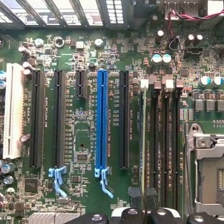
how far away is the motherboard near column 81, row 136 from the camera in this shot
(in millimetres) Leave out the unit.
209

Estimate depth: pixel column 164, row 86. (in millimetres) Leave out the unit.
197

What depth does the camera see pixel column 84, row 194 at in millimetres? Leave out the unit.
205

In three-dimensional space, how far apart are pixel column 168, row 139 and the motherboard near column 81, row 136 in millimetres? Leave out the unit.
82

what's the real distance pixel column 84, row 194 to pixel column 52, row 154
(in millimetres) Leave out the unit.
49

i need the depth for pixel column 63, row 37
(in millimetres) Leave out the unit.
217

